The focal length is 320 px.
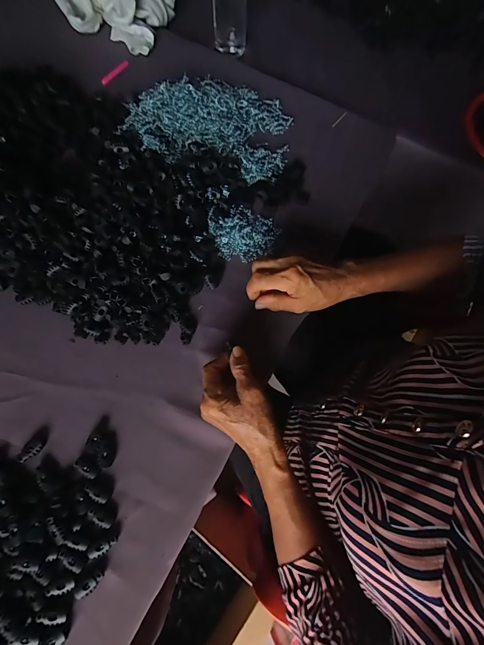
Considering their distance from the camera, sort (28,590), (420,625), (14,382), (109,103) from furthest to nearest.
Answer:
(109,103) → (14,382) → (28,590) → (420,625)

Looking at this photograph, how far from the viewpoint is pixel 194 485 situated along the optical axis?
13.99 inches

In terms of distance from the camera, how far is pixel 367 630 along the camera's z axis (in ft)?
0.808

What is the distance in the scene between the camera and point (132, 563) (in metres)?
0.326

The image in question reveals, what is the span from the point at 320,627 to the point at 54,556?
26.4 centimetres

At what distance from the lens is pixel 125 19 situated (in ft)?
1.860

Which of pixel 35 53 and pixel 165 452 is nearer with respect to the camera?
pixel 165 452

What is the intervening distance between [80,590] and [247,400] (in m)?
0.249

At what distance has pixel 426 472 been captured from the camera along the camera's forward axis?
198mm

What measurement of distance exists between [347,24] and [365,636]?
37.58 inches

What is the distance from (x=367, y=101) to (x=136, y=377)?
740mm

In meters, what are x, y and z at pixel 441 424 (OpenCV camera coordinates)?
(0.138, 0.071, 0.211)

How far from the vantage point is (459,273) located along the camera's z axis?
0.365 meters

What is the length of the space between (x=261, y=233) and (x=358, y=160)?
287 mm

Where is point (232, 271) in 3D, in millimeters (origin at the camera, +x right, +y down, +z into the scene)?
(-11, -71, 448)

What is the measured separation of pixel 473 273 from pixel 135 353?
0.414 metres

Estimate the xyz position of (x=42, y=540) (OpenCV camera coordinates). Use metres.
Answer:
(-0.200, 0.222, 0.323)

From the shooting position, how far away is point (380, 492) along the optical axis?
8.52 inches

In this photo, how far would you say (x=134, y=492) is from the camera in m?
0.350

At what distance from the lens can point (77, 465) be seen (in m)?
0.352

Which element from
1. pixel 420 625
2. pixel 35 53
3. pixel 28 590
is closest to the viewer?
pixel 420 625

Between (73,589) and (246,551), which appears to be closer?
(73,589)

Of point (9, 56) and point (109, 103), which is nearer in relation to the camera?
point (109, 103)
